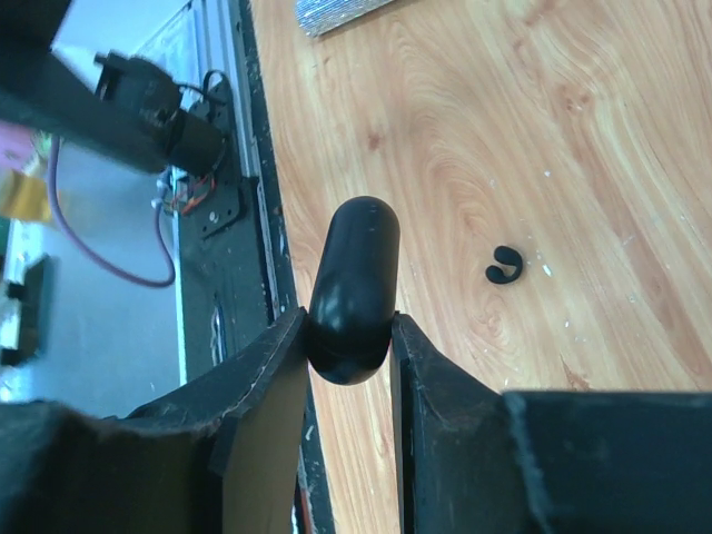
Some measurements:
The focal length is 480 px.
Q: If you measured from the camera, would the black earbud at 504,258 or the black oval charging case at 352,278 be closer?
A: the black oval charging case
Q: If you measured from the camera, would point 260,147 or point 591,171 be closer?
A: point 591,171
Q: If you measured from the camera, would point 407,217 or point 610,340 be closer?
A: point 610,340
Q: If you measured from the camera, would point 373,171 or point 199,296 be closer?
A: point 373,171
Q: Between the black earbud at 504,258 and the black oval charging case at 352,278, what's the distance? (Unit: cm)
A: 22.0 cm
Q: depth of point 411,57
(Unit: cm)
A: 43.4 cm
